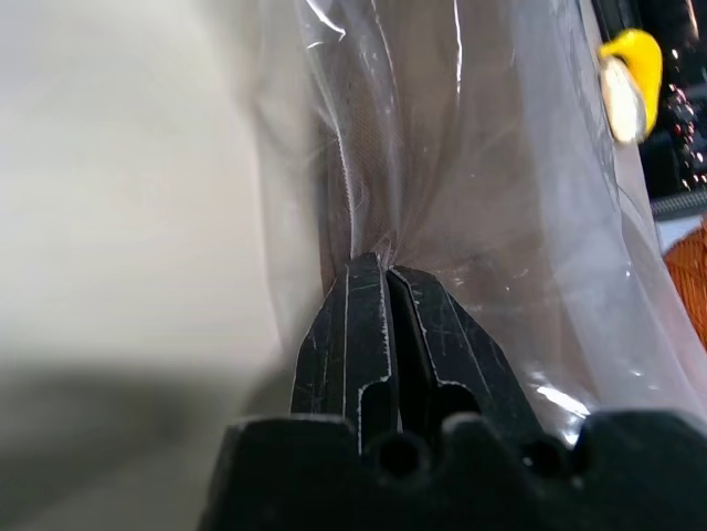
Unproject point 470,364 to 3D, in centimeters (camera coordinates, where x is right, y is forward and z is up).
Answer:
(1.9, 6.7, -1.5)

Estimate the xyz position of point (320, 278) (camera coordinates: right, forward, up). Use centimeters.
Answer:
(-0.7, 11.3, -0.3)

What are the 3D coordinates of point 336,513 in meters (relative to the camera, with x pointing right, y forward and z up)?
(-0.001, 0.048, -0.028)

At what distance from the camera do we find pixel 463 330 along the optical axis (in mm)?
73

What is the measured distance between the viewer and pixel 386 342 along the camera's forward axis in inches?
2.66

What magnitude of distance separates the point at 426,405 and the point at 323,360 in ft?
0.06

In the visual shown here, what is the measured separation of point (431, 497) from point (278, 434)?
0.02m

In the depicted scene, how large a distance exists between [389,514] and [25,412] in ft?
0.26

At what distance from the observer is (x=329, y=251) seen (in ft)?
0.37

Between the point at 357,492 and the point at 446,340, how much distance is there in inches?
1.11

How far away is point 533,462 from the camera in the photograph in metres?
0.06

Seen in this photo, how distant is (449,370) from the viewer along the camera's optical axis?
0.07 meters

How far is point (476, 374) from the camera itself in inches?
2.58

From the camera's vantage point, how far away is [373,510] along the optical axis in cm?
4.7

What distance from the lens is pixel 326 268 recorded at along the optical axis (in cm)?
11.2

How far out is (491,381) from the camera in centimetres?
6.5
